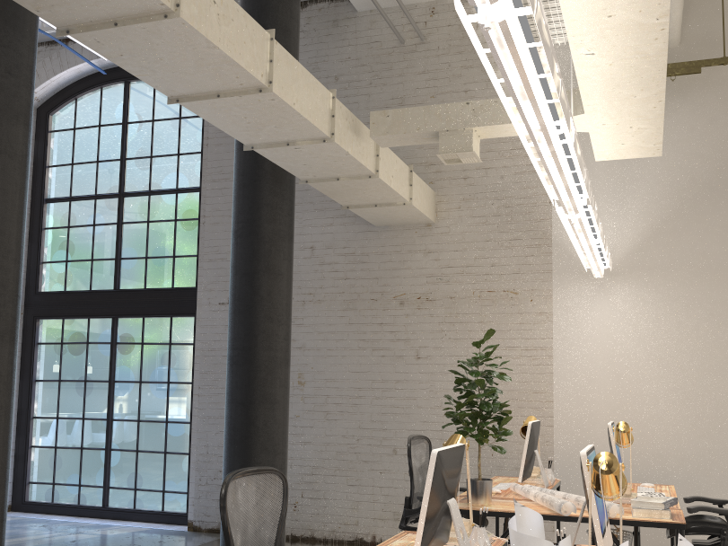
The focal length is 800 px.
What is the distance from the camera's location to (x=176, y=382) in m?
8.58

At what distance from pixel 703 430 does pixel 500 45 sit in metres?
5.22

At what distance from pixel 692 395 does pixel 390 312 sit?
2.74m

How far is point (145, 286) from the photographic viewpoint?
8.88 m

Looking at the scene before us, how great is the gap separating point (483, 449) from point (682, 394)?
1753mm

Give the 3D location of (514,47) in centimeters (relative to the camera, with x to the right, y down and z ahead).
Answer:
(43, -64, 229)

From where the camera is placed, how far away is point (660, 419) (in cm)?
660

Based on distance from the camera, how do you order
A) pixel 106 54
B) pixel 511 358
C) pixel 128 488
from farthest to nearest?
pixel 128 488 > pixel 511 358 > pixel 106 54

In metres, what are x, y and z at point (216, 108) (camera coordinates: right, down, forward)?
(-0.83, -0.93, 4.57)

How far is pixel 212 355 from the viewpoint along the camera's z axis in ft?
26.6

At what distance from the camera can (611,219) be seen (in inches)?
275

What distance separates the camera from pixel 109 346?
8.94 meters

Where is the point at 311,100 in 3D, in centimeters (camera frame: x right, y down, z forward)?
(-31, -103, 479)

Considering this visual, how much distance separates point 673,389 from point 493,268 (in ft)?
6.11

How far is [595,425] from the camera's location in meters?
6.77

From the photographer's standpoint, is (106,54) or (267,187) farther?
(267,187)

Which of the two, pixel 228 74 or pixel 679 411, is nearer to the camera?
pixel 228 74

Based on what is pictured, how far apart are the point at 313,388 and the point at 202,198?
7.76 feet

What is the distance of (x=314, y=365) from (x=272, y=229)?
68.1 inches

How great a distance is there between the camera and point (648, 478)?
6564mm

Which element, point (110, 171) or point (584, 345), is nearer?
point (584, 345)

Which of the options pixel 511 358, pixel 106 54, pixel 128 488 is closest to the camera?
pixel 106 54

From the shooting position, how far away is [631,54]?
396 cm
